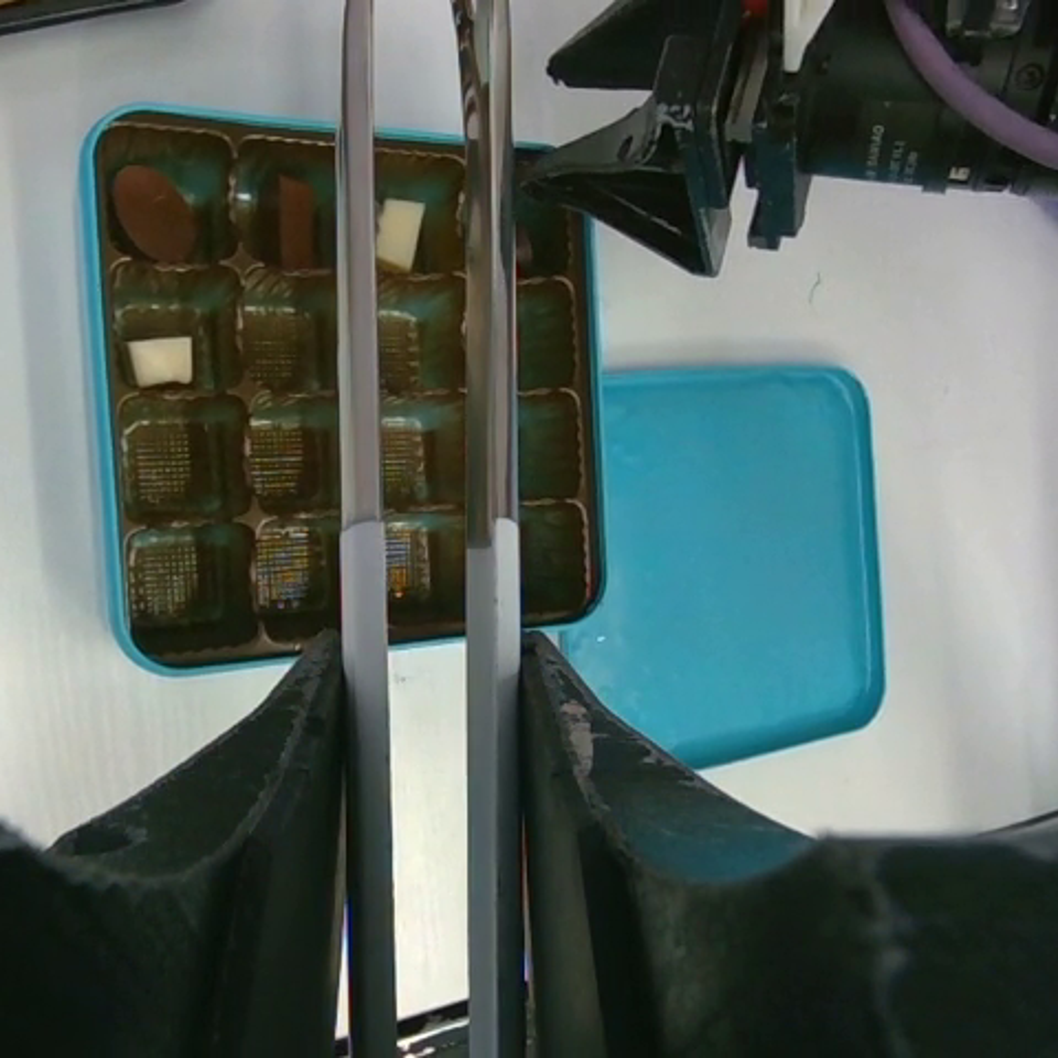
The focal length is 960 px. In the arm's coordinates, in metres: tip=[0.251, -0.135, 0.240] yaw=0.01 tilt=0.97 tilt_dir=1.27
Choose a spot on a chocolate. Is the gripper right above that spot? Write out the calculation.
Chocolate: pixel (155, 219)
Going straight down, the gripper lands at: (218, 599)
Offset right in the image: about -0.020 m
Offset up in the image: about 0.128 m
Image right, in the arm's axes = (cos(yaw), sin(yaw)) = (cos(0.01), sin(0.01)) = (1.000, 0.010)
Image up, in the arm's axes = (-sin(yaw), cos(yaw)) = (-0.010, 1.000)
Move = offset right * image right + offset up * image up = -0.020 * (1.000, 0.010) + 0.128 * (-0.010, 1.000) = (-0.021, 0.128) m
Target = tip + move = (0.251, -0.135) + (-0.021, 0.128) = (0.230, -0.007) m
Length of the move = sqrt((-0.021)^2 + 0.128^2) = 0.130 m
Lined up (within 0.02 m)? 0.130 >= 0.02, so no
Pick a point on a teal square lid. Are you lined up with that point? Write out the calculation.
Teal square lid: pixel (726, 649)
Going straight down, the gripper lands at: (218, 599)
Offset right in the image: about 0.248 m
Offset up in the image: about -0.033 m
Image right, in the arm's axes = (cos(yaw), sin(yaw)) = (cos(0.01), sin(0.01)) = (1.000, 0.010)
Image up, in the arm's axes = (-sin(yaw), cos(yaw)) = (-0.010, 1.000)
Move = offset right * image right + offset up * image up = 0.248 * (1.000, 0.010) + (-0.033) * (-0.010, 1.000) = (0.248, -0.031) m
Target = tip + move = (0.251, -0.135) + (0.248, -0.031) = (0.499, -0.166) m
Length of the move = sqrt(0.248^2 + (-0.031)^2) = 0.250 m
Lined up (within 0.02 m)? 0.250 >= 0.02, so no
